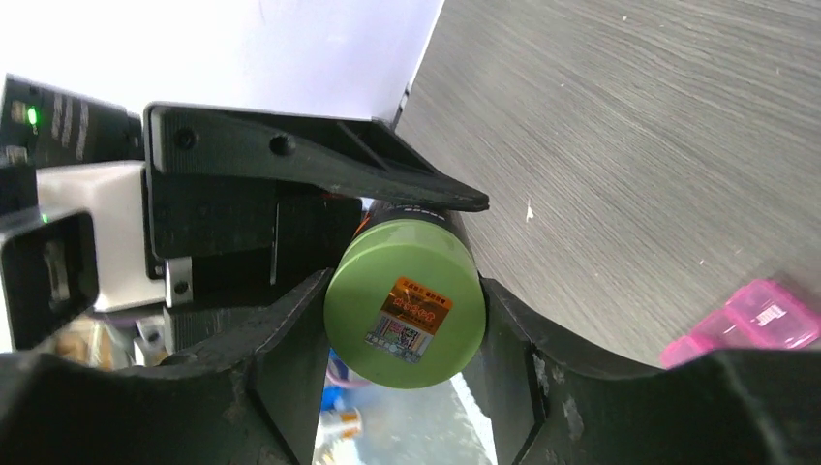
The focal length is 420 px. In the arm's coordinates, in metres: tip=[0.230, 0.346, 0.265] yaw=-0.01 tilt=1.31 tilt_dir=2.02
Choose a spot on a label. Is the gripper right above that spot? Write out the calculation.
Label: at (414, 309)
Going straight down, the gripper lands at: (724, 292)
Offset right in the image ~ 0.022 m (as if seen from straight overhead; perspective puts the point's pixel left of the landing spot)
Offset up in the image ~ -0.010 m
Image right, in the arm's axes = (cos(yaw), sin(yaw)) = (cos(-0.01), sin(-0.01)) = (1.000, -0.010)
Image up, in the arm's axes = (-sin(yaw), cos(yaw)) = (0.010, 1.000)
Move = offset right * image right + offset up * image up = 0.022 * (1.000, -0.010) + (-0.010) * (0.010, 1.000) = (0.022, -0.010) m
Target = tip + move = (0.230, 0.346) + (0.022, -0.010) = (0.252, 0.336) m
Length of the move = sqrt(0.022**2 + (-0.010)**2) = 0.024 m
Lined up (within 0.02 m)? 0.024 >= 0.02, so no
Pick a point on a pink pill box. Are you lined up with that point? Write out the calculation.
Pink pill box: at (762, 320)
Going straight down, the gripper lands at: (724, 292)
Offset right in the image ~ 0.026 m
Offset up in the image ~ -0.017 m
Image right, in the arm's axes = (cos(yaw), sin(yaw)) = (cos(-0.01), sin(-0.01)) = (1.000, -0.010)
Image up, in the arm's axes = (-sin(yaw), cos(yaw)) = (0.010, 1.000)
Move = offset right * image right + offset up * image up = 0.026 * (1.000, -0.010) + (-0.017) * (0.010, 1.000) = (0.026, -0.017) m
Target = tip + move = (0.230, 0.346) + (0.026, -0.017) = (0.256, 0.329) m
Length of the move = sqrt(0.026**2 + (-0.017)**2) = 0.031 m
Lined up (within 0.02 m)? 0.031 >= 0.02, so no
